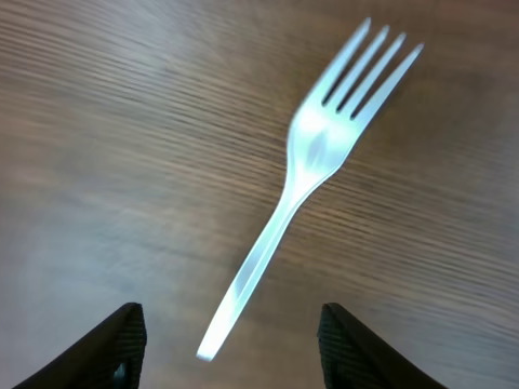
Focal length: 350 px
How far does the arm still need to advance before the fingertips are even with the white fork?
(1) 0.129 metres
(2) 0.037 metres
(3) 0.069 metres
(4) 0.019 metres
3
Point the gripper at the white fork: going by the camera picture, up or down?
(1) down
(2) up
2
For the white fork, what's the left/right correction for the gripper?
(1) left 0.037 metres
(2) right 0.037 metres
2
